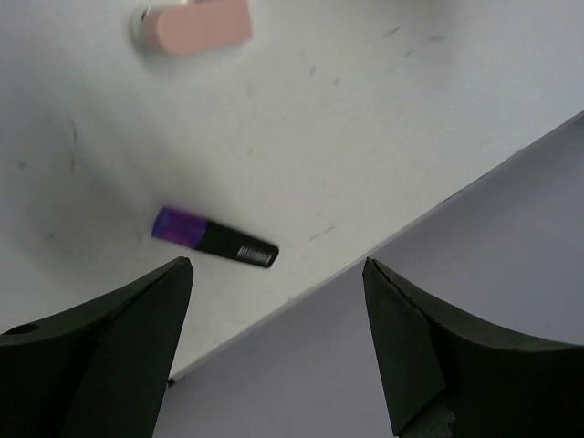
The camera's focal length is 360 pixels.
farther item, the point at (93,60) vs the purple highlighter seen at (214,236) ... purple highlighter seen at (214,236)
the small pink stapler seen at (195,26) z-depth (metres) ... 0.18
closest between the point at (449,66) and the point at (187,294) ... point at (187,294)
